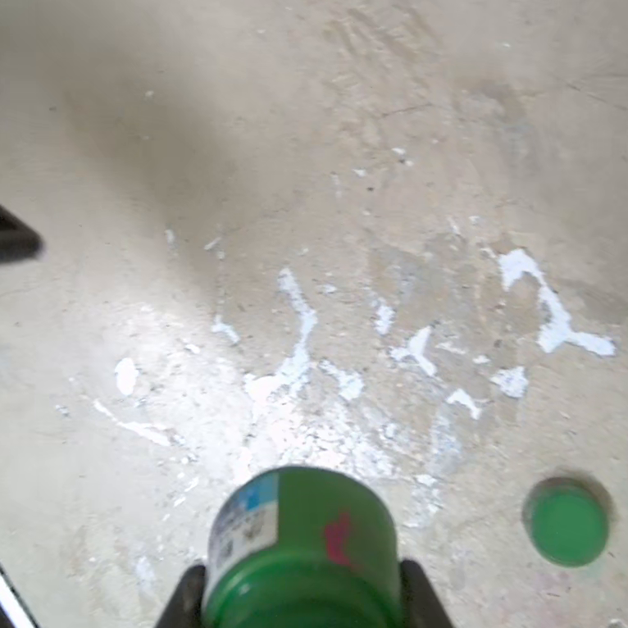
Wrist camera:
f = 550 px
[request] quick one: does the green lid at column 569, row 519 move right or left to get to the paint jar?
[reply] left
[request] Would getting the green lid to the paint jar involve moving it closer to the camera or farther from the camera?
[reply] closer
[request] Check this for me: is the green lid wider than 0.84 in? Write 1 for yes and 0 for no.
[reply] 1
